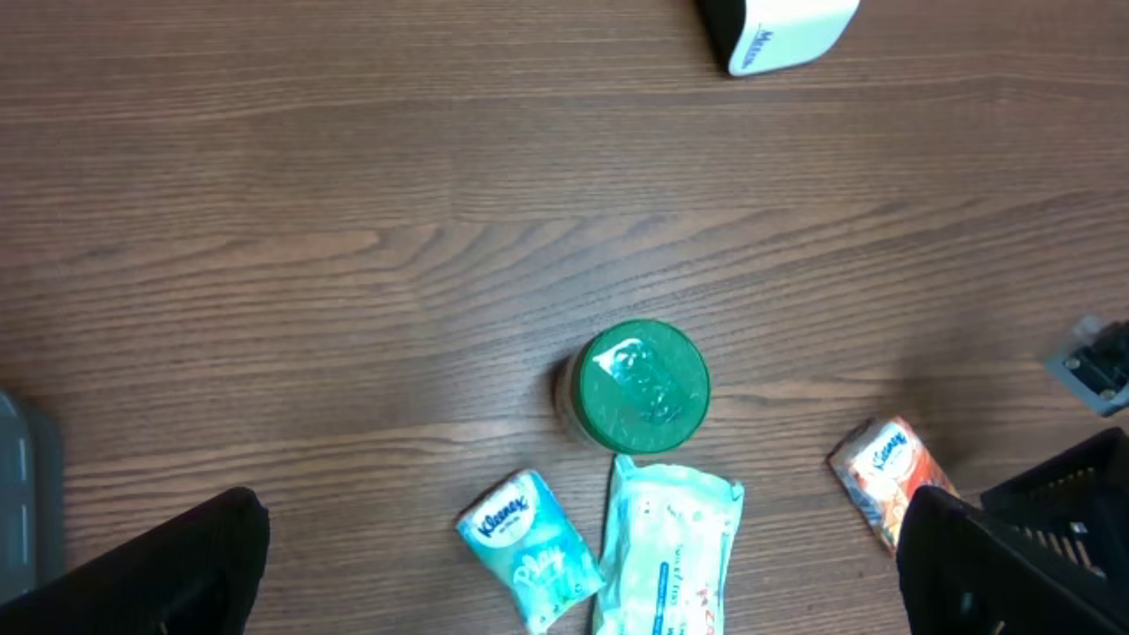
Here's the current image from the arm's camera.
How much jaw opening does the jar require?
[a] 6.8 centimetres [b] 13.2 centimetres
Answer:
a
how far away is the jar from the camera in this shot
[a] 27.0 centimetres [b] 42.4 centimetres [c] 66.4 centimetres [d] 104.2 centimetres
Answer:
a
If you stretched a string from the jar located at (632, 381) straight to the snack pouch located at (676, 505), how long would it be?
[a] 20.8 centimetres [b] 9.9 centimetres
Answer:
b
